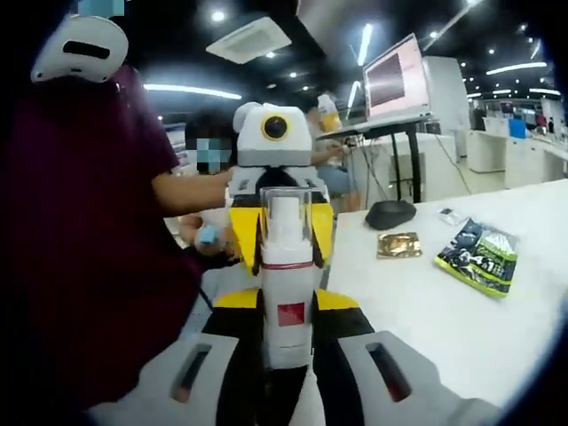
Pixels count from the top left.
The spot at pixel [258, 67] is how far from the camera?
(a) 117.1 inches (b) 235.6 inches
(a) 117.1 inches
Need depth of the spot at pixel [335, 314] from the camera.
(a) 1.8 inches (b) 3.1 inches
(b) 3.1 inches
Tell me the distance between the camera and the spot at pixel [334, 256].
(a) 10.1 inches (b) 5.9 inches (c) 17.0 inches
(a) 10.1 inches
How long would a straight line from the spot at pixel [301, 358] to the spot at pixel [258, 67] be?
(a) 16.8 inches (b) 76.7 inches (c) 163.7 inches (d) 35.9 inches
(c) 163.7 inches
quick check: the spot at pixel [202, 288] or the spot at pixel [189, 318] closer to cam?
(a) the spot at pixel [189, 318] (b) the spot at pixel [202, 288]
(a) the spot at pixel [189, 318]
